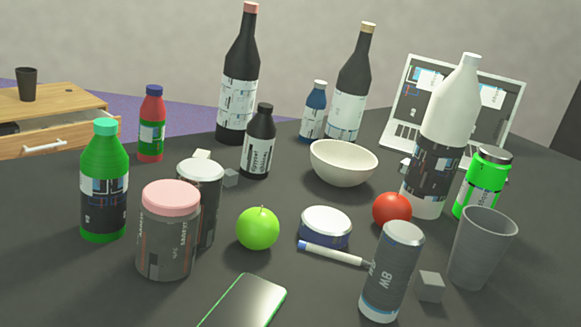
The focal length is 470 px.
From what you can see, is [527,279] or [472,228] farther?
[527,279]

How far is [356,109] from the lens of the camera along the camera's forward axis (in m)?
1.051

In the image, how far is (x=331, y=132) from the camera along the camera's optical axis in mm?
1082

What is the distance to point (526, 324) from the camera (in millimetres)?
674

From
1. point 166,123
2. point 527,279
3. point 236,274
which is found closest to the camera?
point 236,274

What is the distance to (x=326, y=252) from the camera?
2.366ft

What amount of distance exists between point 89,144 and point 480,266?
0.579m

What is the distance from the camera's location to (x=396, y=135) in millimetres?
1270

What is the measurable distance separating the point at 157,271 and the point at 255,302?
13.0 centimetres

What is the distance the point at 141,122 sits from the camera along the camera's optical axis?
861 mm

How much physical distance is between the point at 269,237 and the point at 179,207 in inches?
6.56

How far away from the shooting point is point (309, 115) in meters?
1.100

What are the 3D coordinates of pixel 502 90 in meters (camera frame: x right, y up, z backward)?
(0.586, 0.201, -1.288)

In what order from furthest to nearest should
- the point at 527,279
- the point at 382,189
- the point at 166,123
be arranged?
the point at 166,123, the point at 382,189, the point at 527,279

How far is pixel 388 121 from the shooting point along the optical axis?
4.521 feet

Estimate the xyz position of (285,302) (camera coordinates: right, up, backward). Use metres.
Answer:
(-0.006, -0.184, -0.619)

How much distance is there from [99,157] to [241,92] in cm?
42.8

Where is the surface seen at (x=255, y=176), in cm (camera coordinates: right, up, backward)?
(-6.9, -2.6, -90.6)

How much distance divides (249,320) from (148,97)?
0.466m

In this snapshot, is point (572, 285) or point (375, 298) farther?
point (572, 285)

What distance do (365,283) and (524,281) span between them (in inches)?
12.96

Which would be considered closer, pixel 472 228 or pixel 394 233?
pixel 394 233

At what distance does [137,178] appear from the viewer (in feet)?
2.724
